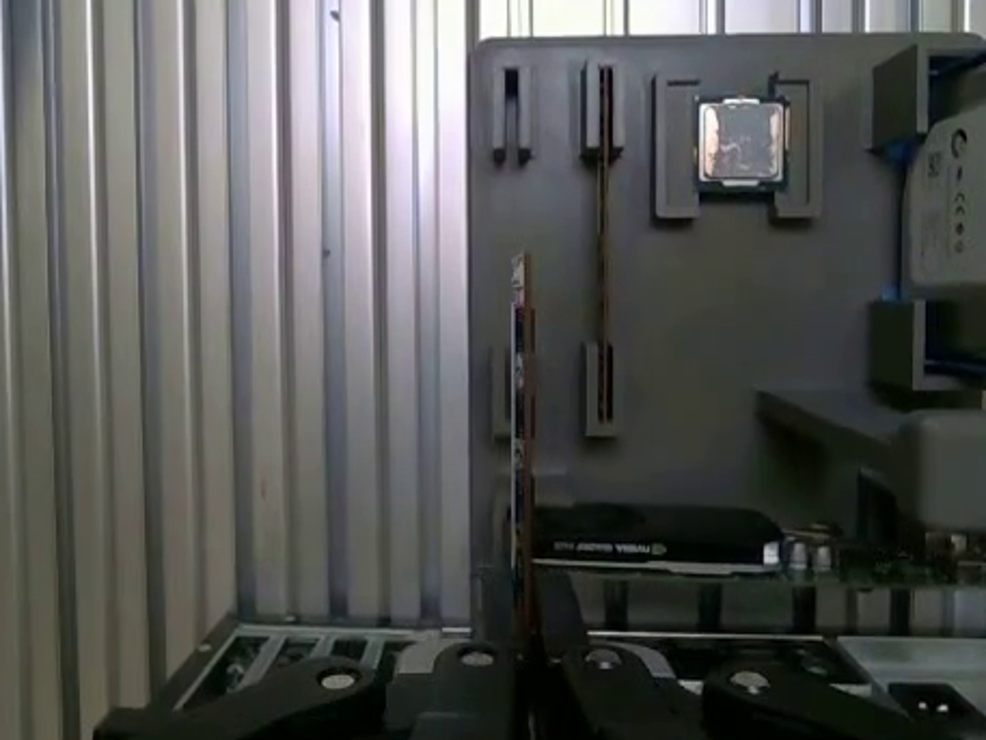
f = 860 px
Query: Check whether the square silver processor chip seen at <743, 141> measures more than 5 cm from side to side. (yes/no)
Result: No.
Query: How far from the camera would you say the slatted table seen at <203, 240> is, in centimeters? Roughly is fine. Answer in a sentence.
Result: Along the camera's viewing axis, the slatted table seen at <203, 240> is 36 cm out.
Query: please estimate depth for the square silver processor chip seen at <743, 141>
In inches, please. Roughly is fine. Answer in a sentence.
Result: In this image, the depth of the square silver processor chip seen at <743, 141> is roughly 13 in.
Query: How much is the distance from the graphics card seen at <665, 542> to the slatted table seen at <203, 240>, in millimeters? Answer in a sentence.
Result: The graphics card seen at <665, 542> and the slatted table seen at <203, 240> are 219 mm apart.
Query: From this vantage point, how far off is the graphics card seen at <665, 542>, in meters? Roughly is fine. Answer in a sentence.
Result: The range from the camera to the graphics card seen at <665, 542> is 0.28 m.
